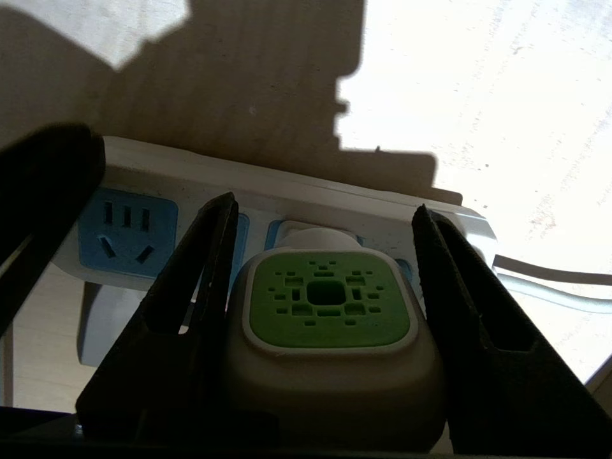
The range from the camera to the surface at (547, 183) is 18 cm.
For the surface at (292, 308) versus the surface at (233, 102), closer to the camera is the surface at (292, 308).
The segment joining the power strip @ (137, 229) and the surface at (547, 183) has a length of 17 cm.
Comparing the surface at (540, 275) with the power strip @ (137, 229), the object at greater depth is the surface at (540, 275).
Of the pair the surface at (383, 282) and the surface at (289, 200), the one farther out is the surface at (289, 200).
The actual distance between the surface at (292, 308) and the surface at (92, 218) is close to 9 cm.
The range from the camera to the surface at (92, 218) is 14 cm.
